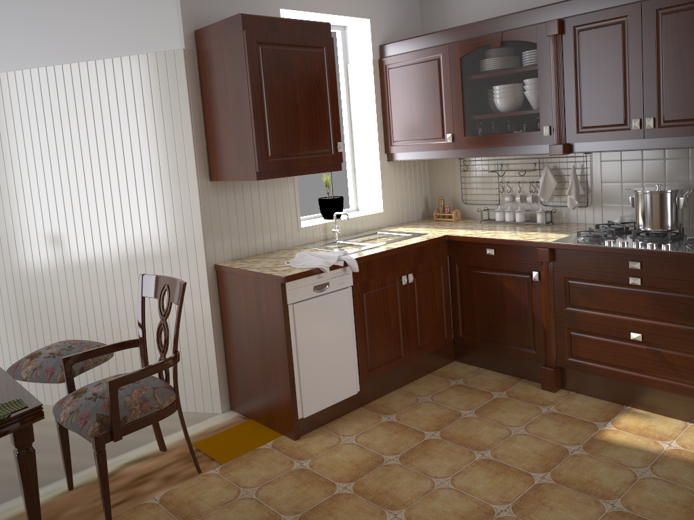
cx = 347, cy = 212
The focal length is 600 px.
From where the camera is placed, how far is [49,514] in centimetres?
244

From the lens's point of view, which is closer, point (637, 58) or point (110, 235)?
point (637, 58)

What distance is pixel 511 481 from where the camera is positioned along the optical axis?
2403 millimetres

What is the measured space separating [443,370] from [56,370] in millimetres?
2121

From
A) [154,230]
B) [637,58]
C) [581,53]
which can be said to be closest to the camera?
[637,58]

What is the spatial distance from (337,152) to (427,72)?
95 centimetres

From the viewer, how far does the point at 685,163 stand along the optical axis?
3.13 meters

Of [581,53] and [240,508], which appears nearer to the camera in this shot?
[240,508]

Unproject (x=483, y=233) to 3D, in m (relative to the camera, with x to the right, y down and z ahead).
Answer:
(0.80, 0.12, 3.52)

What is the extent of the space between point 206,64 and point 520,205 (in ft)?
7.02

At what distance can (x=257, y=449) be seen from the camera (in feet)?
9.25

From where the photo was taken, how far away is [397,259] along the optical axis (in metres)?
3.33

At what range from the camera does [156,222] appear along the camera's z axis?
10.5ft

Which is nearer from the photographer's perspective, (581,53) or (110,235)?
(581,53)

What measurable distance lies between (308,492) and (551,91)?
2268 mm

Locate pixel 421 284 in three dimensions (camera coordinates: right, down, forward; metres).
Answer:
(0.43, 0.42, 3.47)

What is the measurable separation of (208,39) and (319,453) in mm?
2066

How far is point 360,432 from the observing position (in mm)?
2906

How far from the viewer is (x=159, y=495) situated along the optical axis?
250cm

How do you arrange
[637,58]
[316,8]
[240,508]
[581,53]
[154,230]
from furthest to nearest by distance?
[316,8]
[154,230]
[581,53]
[637,58]
[240,508]

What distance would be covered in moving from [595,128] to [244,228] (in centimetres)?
191

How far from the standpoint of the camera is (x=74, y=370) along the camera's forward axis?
99.9 inches

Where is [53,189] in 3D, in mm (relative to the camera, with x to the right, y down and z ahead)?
(-1643, -128, 3357)
